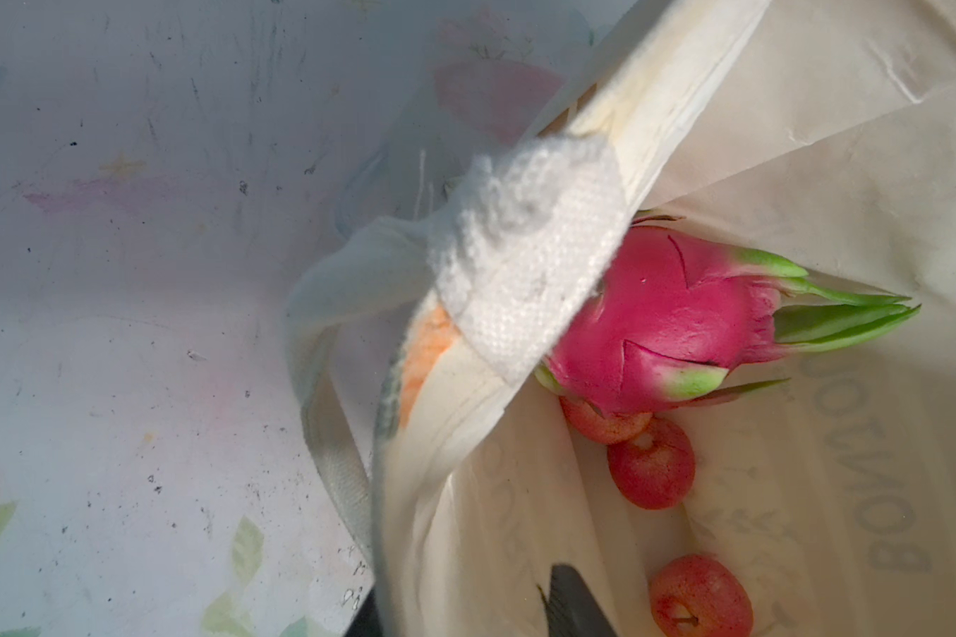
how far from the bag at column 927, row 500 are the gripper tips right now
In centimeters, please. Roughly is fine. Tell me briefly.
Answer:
Something like 24 centimetres.
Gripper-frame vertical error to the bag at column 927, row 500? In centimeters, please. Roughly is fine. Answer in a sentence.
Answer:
Move 8 centimetres down.
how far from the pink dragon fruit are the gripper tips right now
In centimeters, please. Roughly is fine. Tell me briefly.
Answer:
Something like 12 centimetres.
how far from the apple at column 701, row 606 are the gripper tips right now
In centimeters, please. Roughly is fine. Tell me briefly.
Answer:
Something like 25 centimetres.
